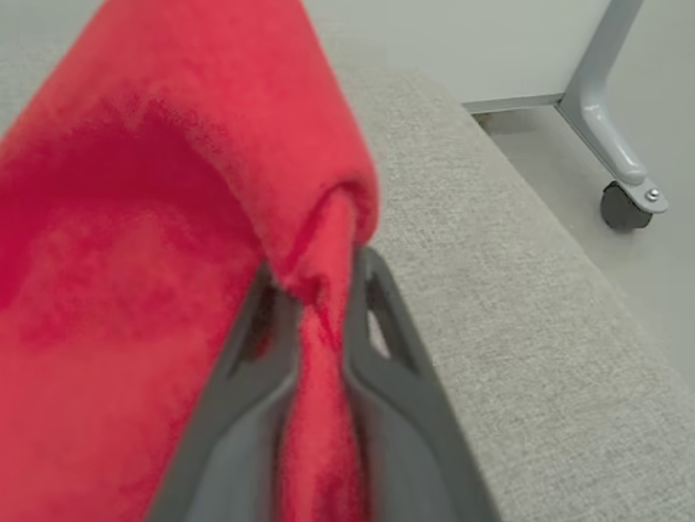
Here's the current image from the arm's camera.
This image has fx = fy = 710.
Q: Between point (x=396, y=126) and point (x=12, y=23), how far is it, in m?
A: 0.405 m.
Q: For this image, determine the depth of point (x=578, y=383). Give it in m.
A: 0.273 m.
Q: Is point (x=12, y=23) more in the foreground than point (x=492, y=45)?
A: Yes.
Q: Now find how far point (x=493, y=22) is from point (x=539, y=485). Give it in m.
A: 0.649 m.
